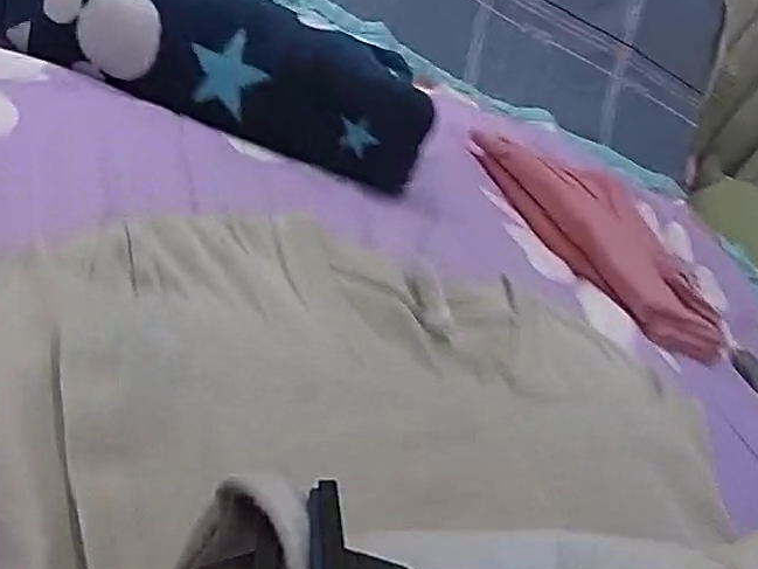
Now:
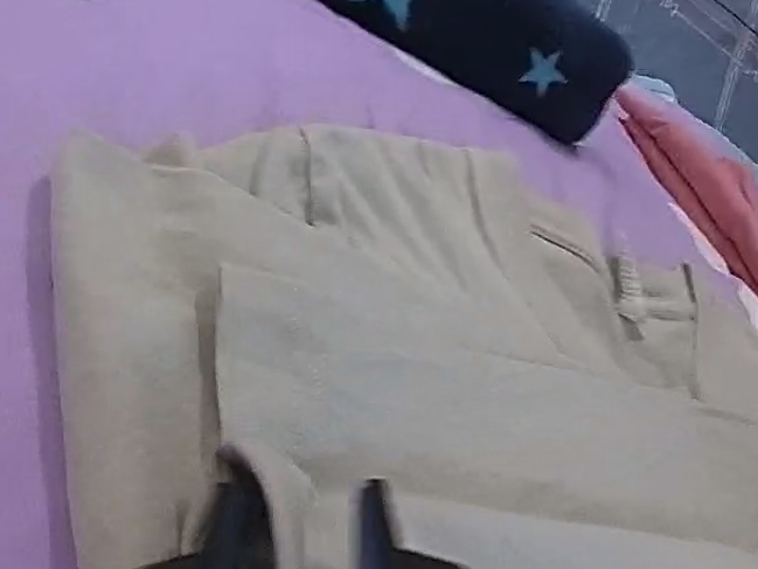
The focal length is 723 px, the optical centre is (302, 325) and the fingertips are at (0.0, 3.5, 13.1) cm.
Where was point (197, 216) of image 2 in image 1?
[48, 298]
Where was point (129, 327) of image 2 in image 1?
[14, 397]
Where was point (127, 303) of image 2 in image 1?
[12, 376]
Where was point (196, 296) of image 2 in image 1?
[50, 362]
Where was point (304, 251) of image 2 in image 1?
[131, 316]
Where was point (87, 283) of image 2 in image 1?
out of view
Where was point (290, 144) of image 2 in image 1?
[116, 236]
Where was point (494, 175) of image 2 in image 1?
[297, 232]
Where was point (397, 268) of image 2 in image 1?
[211, 318]
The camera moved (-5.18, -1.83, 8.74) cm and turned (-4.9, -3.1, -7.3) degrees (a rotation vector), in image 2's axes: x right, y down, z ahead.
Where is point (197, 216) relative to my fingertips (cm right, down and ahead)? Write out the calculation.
In image 1: (48, 298)
Lens distortion: too large to triangulate
Depth by eye ≈ 17.8 cm
Right of the camera = (x - centre x) · depth / focal length = (197 - 302) · 17.8 / 723 = -2.6 cm
Down from the camera = (y - centre y) · depth / focal length = (216 - 325) · 17.8 / 723 = -2.7 cm
From the fingertips = (right, down, depth) - fingertips = (-2.6, -2.7, 17.8) - (0.0, 3.5, 13.1) = (-2.6, -6.2, 4.7) cm
Between the fingers? no
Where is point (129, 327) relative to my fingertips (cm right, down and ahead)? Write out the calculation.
In image 1: (14, 397)
Lens distortion: too large to triangulate
Depth by eye ≈ 15.0 cm
Right of the camera = (x - centre x) · depth / focal length = (129 - 302) · 15.0 / 723 = -3.6 cm
Down from the camera = (y - centre y) · depth / focal length = (327 - 325) · 15.0 / 723 = 0.0 cm
From the fingertips = (right, down, depth) - fingertips = (-3.6, 0.0, 15.0) - (0.0, 3.5, 13.1) = (-3.6, -3.5, 1.9) cm
Between the fingers? no
